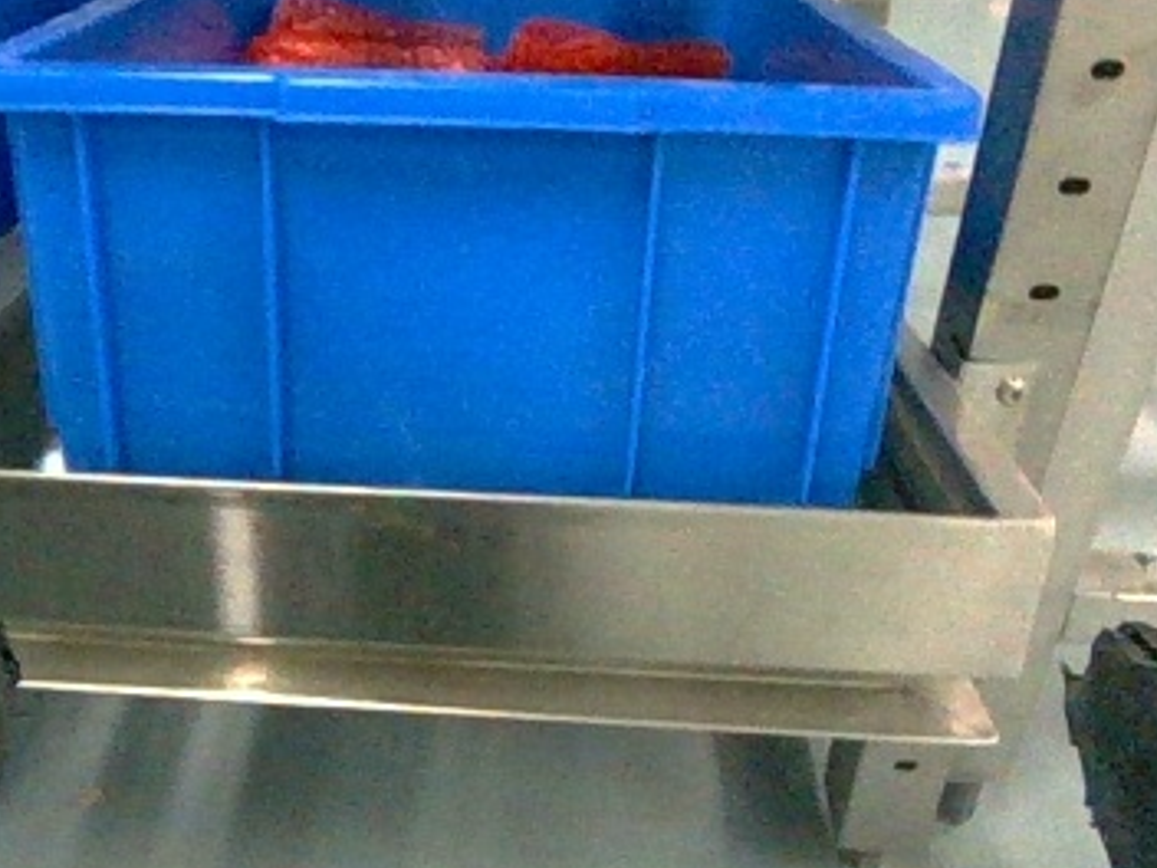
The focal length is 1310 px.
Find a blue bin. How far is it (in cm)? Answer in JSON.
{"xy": [580, 287], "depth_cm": 47.1}
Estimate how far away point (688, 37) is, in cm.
88.4
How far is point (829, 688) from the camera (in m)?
0.517
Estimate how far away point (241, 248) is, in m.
0.475
